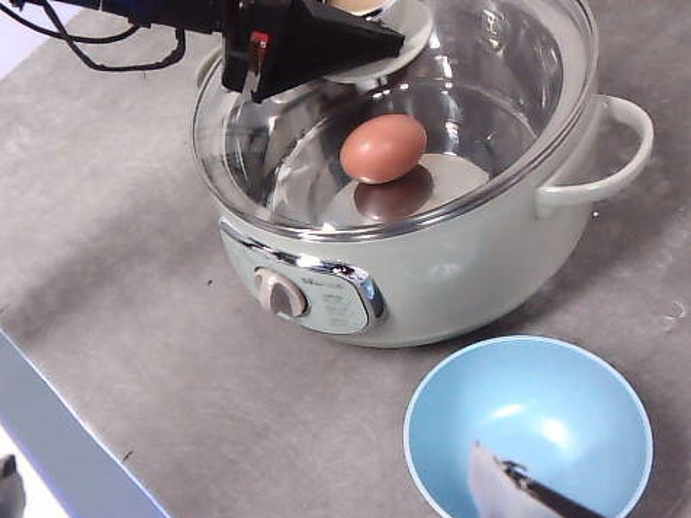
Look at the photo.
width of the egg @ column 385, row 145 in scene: 6 centimeters
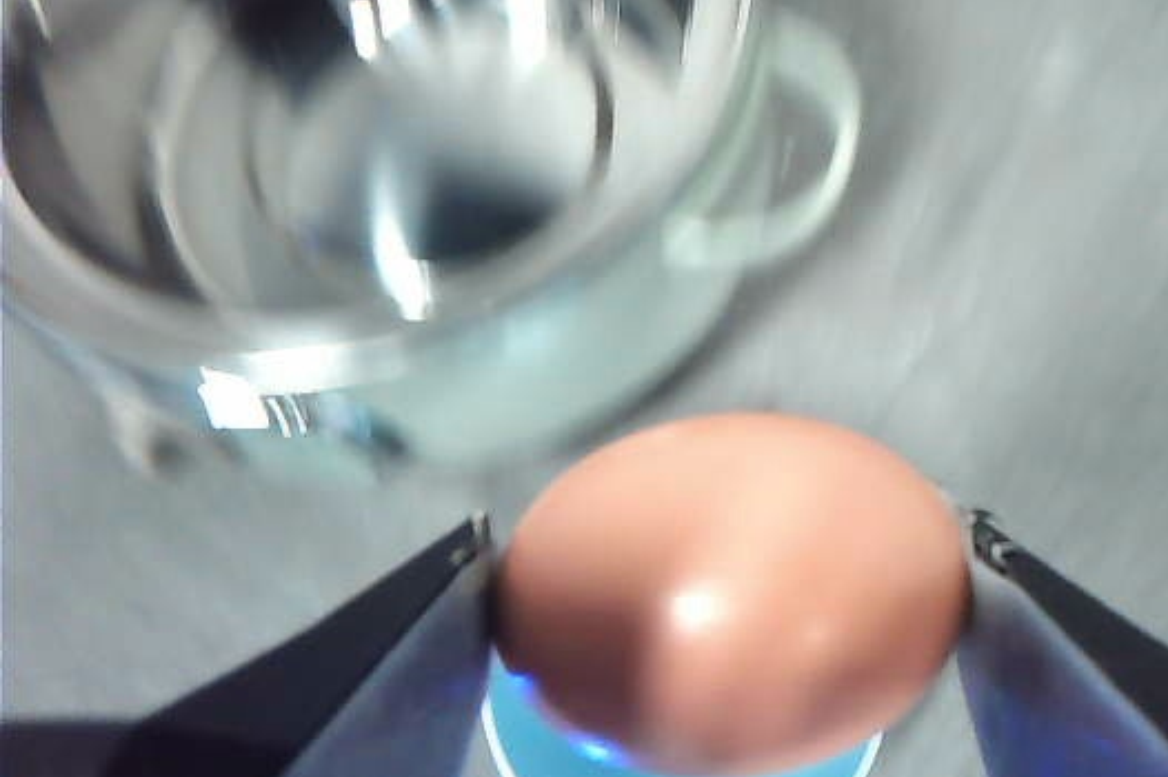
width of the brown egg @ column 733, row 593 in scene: 6 centimeters
